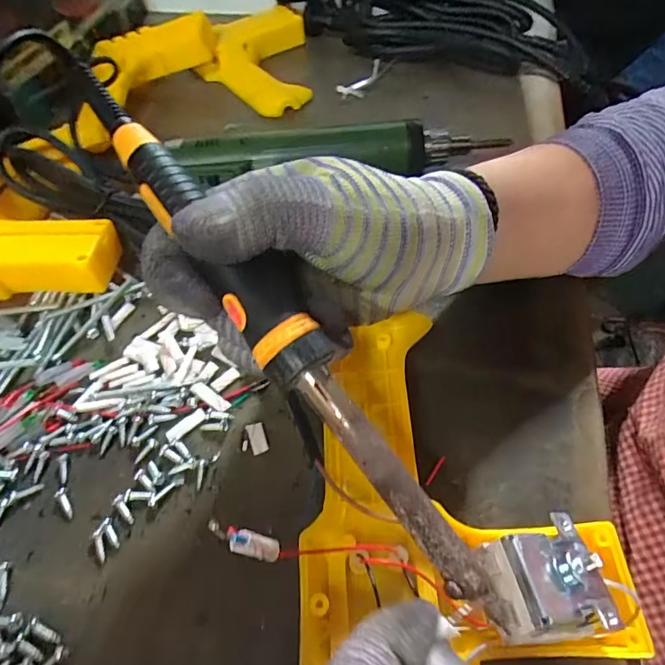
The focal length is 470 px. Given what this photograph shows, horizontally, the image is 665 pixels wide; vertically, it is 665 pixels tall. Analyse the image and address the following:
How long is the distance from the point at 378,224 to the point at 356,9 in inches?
15.60

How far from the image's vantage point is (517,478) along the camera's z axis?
0.716ft

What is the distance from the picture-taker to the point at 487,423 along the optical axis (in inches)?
9.39

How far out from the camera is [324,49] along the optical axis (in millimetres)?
475

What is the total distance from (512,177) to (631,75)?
805 millimetres

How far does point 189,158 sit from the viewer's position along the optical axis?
0.32 m

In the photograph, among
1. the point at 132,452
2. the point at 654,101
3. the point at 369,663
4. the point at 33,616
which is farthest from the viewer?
the point at 654,101

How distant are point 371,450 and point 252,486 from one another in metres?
0.10

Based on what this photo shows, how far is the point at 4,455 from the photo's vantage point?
0.764ft

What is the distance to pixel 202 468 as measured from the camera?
225 mm

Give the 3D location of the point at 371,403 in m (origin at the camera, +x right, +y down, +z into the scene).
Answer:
(0.018, 0.032, 0.212)

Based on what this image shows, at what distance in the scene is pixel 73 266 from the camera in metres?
0.27

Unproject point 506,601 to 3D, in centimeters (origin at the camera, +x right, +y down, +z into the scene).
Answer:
(5.6, 8.6, 15.0)

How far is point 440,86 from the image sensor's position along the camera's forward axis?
43.2cm

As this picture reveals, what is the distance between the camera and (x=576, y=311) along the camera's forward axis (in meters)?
0.26

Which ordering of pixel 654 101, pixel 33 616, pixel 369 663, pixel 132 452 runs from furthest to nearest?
1. pixel 654 101
2. pixel 132 452
3. pixel 33 616
4. pixel 369 663

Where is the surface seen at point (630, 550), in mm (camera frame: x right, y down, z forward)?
(138, 101, 216)

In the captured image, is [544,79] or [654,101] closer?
[654,101]

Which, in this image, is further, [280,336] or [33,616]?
[33,616]

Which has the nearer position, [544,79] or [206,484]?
[206,484]

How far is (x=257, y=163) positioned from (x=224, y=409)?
0.589ft

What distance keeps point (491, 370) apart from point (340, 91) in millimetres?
299

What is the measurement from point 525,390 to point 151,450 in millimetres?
194
